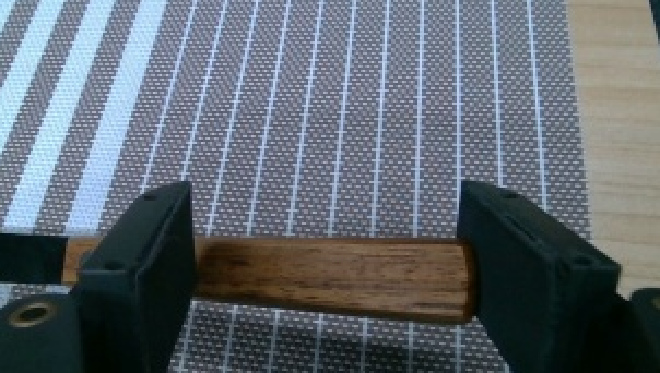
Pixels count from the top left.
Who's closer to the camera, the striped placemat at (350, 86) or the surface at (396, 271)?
The surface at (396, 271)
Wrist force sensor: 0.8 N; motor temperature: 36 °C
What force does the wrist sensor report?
0.8 N
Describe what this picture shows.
A dark gripper's two jaws are around a brown wooden handle, above a striped woven mat on a light wood surface.
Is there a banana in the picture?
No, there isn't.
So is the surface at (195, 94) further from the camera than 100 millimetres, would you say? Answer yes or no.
Yes
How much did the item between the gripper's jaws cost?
The photo can't tell me what it cost.
